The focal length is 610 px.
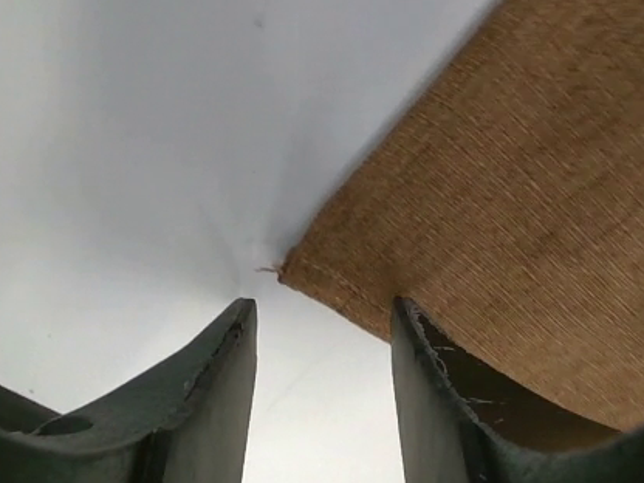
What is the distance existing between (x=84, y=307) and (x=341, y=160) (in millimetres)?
77

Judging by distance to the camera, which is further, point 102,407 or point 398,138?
point 398,138

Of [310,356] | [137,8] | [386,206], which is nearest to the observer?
[137,8]

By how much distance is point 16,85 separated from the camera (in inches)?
4.95

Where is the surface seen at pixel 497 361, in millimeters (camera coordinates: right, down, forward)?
(47, 32, 164)

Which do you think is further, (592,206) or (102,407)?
(592,206)

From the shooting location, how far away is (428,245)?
0.146m

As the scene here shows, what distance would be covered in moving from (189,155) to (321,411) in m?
0.084

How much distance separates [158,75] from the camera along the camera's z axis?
0.125 metres

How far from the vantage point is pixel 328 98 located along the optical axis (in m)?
0.128

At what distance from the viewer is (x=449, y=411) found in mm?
82

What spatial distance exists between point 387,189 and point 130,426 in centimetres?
8.2

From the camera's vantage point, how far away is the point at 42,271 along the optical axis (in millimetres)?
149

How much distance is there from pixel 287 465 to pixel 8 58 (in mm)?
135

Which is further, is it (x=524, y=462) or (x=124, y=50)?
(x=124, y=50)

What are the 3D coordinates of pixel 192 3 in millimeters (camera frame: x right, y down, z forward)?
(-26, -47, 118)

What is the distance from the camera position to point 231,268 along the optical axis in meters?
0.149

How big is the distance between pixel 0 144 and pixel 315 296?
8.0 centimetres

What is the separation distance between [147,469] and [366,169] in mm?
87

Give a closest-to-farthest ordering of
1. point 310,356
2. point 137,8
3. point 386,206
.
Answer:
1. point 137,8
2. point 386,206
3. point 310,356

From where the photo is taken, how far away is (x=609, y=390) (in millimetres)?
171

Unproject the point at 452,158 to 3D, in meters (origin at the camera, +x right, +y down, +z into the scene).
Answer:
(0.029, -0.019, 0.135)

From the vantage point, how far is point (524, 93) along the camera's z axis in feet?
0.420
